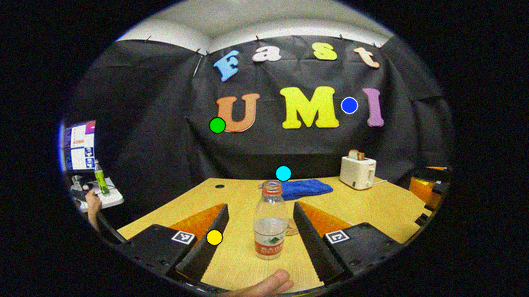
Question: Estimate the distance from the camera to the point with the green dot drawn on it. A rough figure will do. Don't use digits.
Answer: seventy-nine centimetres

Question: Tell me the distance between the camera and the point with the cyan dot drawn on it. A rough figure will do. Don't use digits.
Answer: seventy-four centimetres

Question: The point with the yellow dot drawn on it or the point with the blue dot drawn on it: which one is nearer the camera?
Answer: the point with the yellow dot drawn on it

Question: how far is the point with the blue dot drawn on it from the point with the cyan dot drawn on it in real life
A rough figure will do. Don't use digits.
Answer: sixty-two centimetres

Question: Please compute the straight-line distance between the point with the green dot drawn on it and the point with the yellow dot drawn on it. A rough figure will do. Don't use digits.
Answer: eighty centimetres

